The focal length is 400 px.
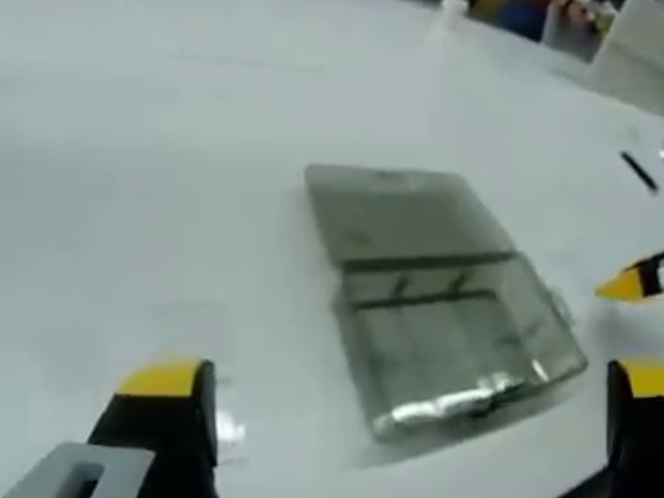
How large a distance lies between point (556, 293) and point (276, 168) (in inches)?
11.96

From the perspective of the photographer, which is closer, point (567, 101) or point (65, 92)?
point (65, 92)

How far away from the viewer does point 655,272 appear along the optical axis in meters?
0.268

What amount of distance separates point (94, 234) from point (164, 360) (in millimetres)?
120

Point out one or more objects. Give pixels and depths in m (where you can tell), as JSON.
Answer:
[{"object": "clear plastic fixture", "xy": [457, 341]}, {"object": "white table", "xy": [67, 153], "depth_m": 0.325}]

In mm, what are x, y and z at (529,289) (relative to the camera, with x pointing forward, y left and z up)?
(304, -160, -37)

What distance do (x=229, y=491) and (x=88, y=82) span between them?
452mm

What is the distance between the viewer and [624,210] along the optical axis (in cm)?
51.3

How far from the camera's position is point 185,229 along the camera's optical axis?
12.25 inches

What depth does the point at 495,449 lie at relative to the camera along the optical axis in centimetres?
24.3

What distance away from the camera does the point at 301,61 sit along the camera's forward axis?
0.553m

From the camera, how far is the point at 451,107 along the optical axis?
58.0 centimetres

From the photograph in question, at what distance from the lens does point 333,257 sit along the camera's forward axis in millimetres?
282

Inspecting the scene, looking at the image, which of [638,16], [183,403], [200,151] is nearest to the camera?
[183,403]

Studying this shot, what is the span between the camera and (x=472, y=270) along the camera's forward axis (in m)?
0.315

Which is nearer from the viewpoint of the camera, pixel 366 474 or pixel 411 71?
pixel 366 474

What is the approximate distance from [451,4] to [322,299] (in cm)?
97.2

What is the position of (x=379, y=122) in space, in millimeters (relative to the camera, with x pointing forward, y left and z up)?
(488, -58, 158)
